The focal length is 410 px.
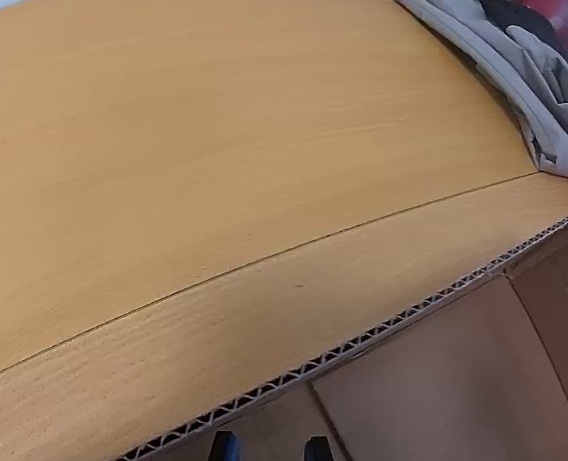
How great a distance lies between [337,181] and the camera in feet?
0.865

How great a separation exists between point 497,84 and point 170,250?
411 mm

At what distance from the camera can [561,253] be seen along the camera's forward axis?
0.217 meters

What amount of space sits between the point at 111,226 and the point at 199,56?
177mm

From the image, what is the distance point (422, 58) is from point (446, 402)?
0.374 m

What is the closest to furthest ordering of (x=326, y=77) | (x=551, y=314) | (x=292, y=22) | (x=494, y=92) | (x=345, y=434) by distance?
(x=345, y=434) → (x=551, y=314) → (x=326, y=77) → (x=292, y=22) → (x=494, y=92)

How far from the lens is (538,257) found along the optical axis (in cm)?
23.3

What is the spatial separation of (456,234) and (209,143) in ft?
0.576

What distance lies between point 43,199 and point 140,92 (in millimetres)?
108

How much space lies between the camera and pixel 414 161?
0.987 ft

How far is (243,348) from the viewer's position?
0.186 metres

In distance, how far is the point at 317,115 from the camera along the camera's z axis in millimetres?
298

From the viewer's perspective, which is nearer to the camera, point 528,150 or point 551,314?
point 551,314

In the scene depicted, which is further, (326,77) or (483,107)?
(483,107)

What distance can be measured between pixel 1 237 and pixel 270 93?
208 mm

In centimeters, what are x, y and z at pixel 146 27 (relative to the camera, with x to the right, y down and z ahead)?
(-11.7, -19.1, 32.3)

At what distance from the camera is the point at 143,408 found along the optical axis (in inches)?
6.23

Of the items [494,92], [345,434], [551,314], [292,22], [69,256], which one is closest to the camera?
[345,434]

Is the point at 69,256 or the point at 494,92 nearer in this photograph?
the point at 69,256

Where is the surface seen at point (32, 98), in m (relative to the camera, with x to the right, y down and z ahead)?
(-0.177, -0.108, 0.248)

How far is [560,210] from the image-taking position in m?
0.345

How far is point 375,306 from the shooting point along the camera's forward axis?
21.8 cm

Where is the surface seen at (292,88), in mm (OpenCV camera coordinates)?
(7, -113, 310)
